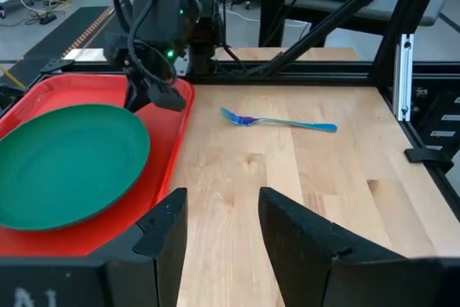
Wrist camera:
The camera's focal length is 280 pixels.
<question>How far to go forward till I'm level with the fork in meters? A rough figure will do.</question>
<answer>0.39m</answer>
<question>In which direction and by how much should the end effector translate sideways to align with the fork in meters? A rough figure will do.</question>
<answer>right 0.07m</answer>
